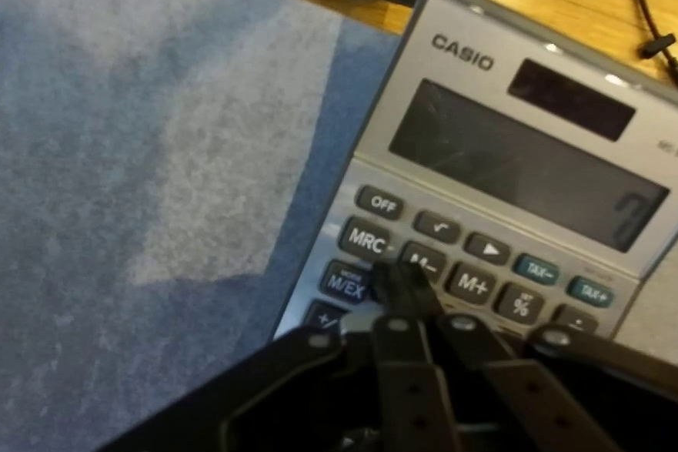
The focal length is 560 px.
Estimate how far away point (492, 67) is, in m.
0.159
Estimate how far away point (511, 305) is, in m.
0.177
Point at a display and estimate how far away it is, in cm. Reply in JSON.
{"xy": [464, 140], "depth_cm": 16.6}
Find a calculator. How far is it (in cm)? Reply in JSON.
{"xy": [539, 163], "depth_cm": 16.8}
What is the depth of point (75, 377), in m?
0.188
